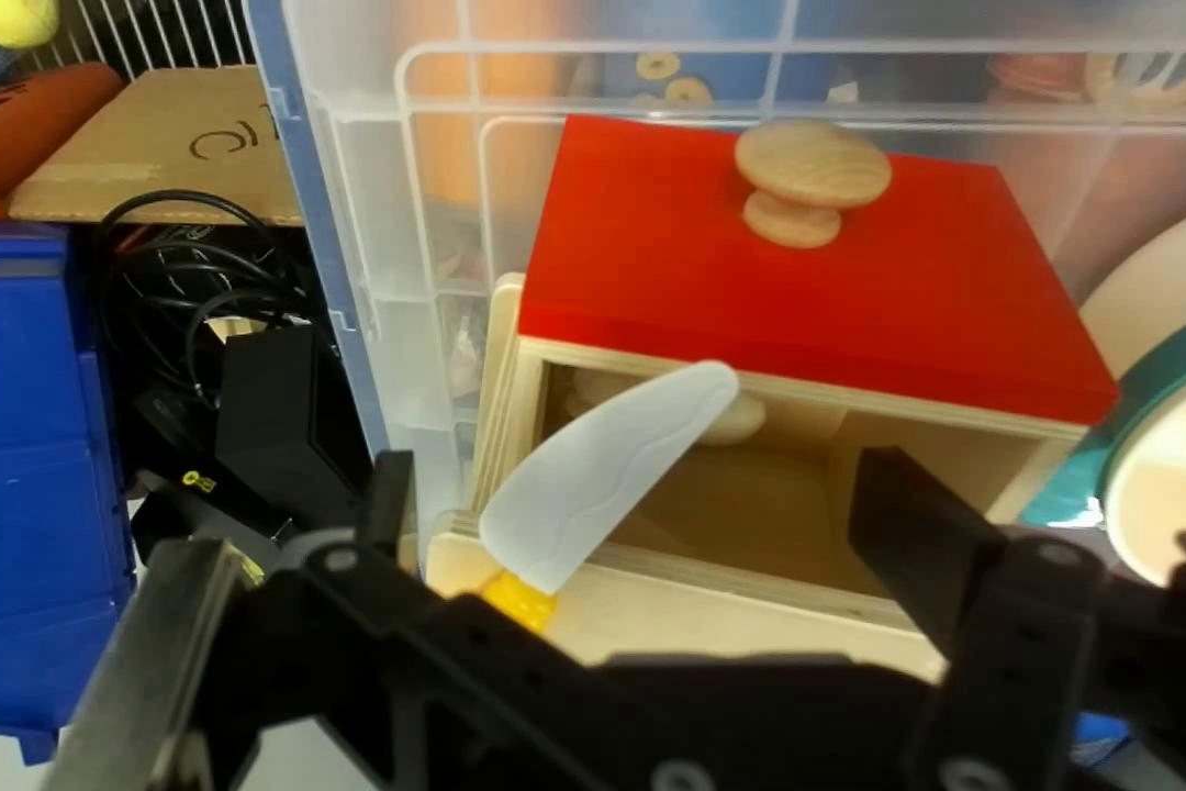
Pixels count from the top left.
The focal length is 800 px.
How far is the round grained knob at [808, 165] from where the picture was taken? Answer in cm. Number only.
16.9
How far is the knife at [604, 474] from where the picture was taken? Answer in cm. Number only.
16.8
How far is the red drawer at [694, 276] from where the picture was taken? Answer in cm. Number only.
17.3
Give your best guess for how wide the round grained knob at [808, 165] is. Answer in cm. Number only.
2.8
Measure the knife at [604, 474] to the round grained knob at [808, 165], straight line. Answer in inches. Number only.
3.1
